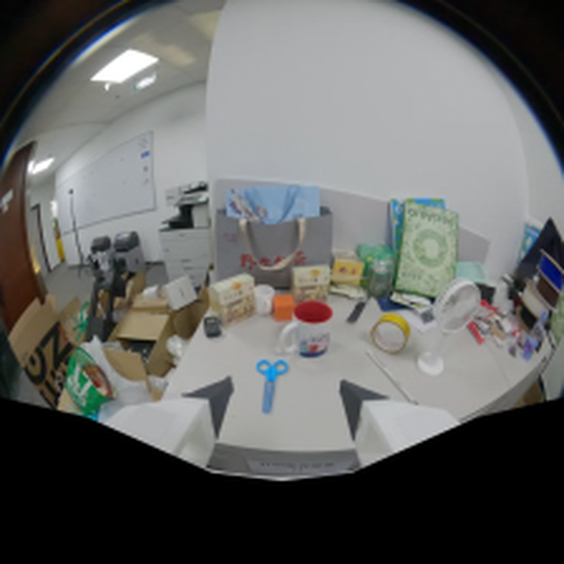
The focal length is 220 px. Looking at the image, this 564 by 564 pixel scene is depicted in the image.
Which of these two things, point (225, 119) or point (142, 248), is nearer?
point (225, 119)

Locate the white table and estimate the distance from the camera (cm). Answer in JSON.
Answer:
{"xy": [391, 371], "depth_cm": 39.1}

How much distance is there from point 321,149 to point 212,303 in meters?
0.566

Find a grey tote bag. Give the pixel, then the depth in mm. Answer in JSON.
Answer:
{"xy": [270, 245], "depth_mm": 574}

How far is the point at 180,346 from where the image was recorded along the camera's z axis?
130.0 cm

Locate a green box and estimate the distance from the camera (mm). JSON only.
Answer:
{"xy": [426, 253], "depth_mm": 575}

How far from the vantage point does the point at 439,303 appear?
0.310 meters

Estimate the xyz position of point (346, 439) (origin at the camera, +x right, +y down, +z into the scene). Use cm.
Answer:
(10.2, 24.8, 27.3)

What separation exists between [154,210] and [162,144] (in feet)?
3.157

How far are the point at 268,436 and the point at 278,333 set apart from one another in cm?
26.4

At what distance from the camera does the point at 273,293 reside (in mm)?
590

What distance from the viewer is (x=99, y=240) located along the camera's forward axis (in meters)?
2.441

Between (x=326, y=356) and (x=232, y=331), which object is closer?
(x=326, y=356)

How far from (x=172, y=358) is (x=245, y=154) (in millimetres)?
1368

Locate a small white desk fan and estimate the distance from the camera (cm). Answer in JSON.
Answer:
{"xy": [451, 315], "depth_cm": 31.2}

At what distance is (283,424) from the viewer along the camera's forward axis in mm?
309

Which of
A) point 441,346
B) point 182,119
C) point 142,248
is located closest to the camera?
point 441,346

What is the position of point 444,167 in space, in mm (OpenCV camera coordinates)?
(599, -429, 548)

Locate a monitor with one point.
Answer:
[530,255]

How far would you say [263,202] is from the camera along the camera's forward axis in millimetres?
617

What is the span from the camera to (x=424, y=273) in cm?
58.4

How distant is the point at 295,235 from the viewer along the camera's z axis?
1.848 ft
